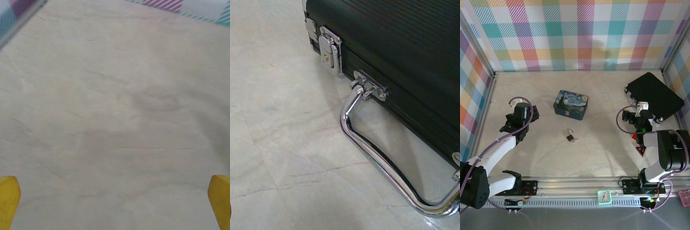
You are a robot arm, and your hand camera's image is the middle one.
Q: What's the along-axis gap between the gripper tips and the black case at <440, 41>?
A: approx. 86mm
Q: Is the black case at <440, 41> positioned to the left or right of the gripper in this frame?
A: right
